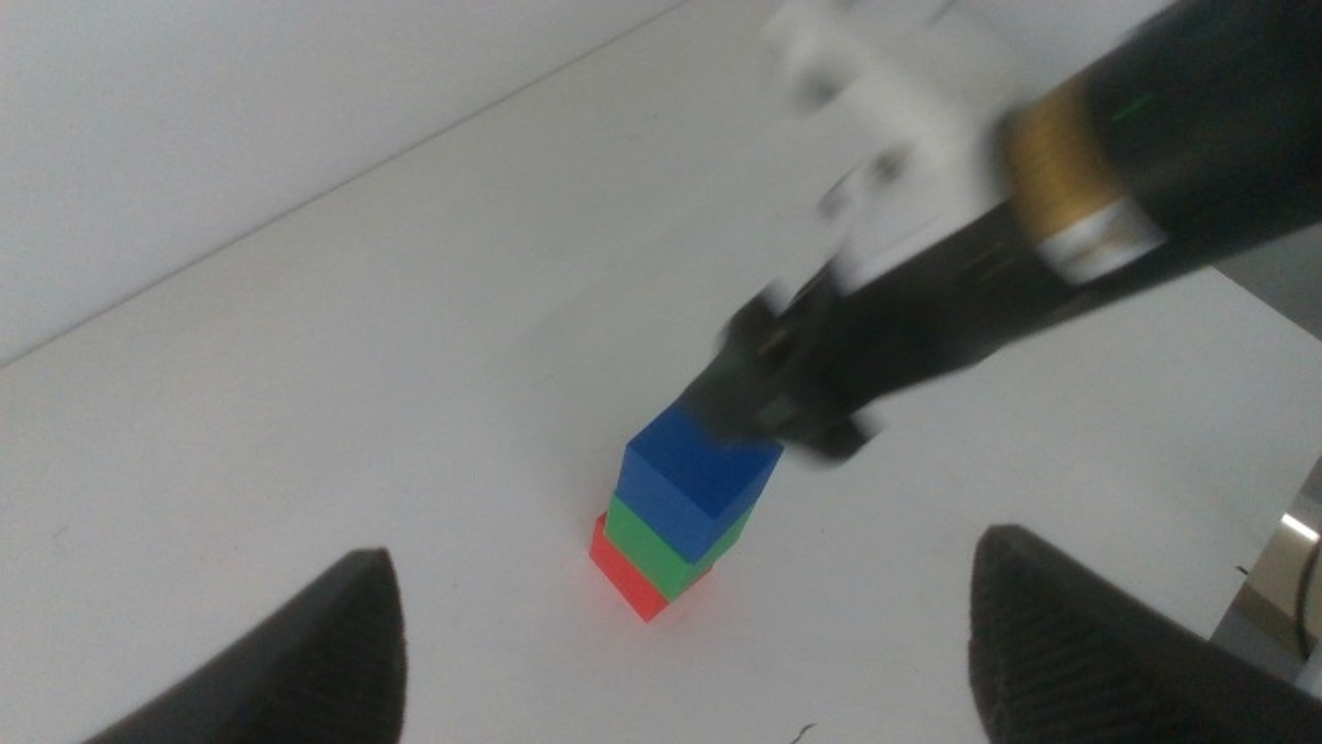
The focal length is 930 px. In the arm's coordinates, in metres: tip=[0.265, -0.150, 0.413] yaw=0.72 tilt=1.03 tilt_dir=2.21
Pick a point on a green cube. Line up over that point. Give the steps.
Green cube: at (672, 575)
Spot straight below the gripper: below the image
Offset right in the image ≈ 0.039 m
Offset up in the image ≈ 0.149 m
Image right, in the arm's axes = (cos(yaw), sin(yaw)) = (cos(0.72), sin(0.72)) = (0.752, 0.659)
Image up, in the arm's axes = (-sin(yaw), cos(yaw)) = (-0.659, 0.752)
Move = offset right * image right + offset up * image up = 0.039 * (0.752, 0.659) + 0.149 * (-0.659, 0.752) = (-0.069, 0.138) m
New position = tip + move = (0.265, -0.150) + (-0.069, 0.138) = (0.196, -0.012) m
Length of the move = sqrt((-0.069)^2 + 0.138^2) = 0.154 m
Lined up already (within 0.02 m)? 0.154 >= 0.02, so no
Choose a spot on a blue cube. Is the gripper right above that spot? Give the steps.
Blue cube: at (695, 476)
Spot straight below the gripper: below the image
Offset right in the image ≈ 0.039 m
Offset up in the image ≈ 0.158 m
Image right, in the arm's axes = (cos(yaw), sin(yaw)) = (cos(0.72), sin(0.72)) = (0.752, 0.659)
Image up, in the arm's axes = (-sin(yaw), cos(yaw)) = (-0.659, 0.752)
Move = offset right * image right + offset up * image up = 0.039 * (0.752, 0.659) + 0.158 * (-0.659, 0.752) = (-0.075, 0.145) m
New position = tip + move = (0.265, -0.150) + (-0.075, 0.145) = (0.190, -0.005) m
Length of the move = sqrt((-0.075)^2 + 0.145^2) = 0.163 m
Lined up (within 0.02 m)? 0.163 >= 0.02, so no
